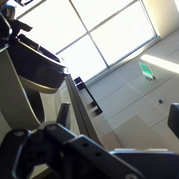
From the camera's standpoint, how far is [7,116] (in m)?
0.21

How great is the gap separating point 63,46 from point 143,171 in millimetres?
4154

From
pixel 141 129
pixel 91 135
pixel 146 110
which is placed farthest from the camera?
pixel 146 110

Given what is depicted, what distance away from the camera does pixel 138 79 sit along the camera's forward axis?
3233mm

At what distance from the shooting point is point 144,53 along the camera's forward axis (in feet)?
13.03

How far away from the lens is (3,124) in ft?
2.60

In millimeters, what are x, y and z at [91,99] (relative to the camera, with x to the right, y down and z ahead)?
(15, 61, 1070)

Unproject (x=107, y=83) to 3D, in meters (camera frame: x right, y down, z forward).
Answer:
(0.364, -0.138, 3.811)

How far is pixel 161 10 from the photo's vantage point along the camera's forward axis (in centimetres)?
387.2

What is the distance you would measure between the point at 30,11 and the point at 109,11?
1.69 meters

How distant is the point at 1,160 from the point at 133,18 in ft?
14.36

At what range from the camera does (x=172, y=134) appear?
6.394ft

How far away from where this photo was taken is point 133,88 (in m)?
3.10

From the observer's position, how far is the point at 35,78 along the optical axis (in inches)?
8.35

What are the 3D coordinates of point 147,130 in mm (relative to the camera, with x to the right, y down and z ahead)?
(589, 419, 1860)

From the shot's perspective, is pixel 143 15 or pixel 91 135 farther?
pixel 143 15

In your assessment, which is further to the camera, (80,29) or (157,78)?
(80,29)

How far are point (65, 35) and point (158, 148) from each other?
123.71 inches

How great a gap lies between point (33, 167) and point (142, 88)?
2.97 m

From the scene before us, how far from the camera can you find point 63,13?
3.88 metres

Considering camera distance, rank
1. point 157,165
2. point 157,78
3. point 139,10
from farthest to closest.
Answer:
1. point 139,10
2. point 157,78
3. point 157,165

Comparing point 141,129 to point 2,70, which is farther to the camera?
point 141,129

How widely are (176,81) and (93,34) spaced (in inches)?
83.56
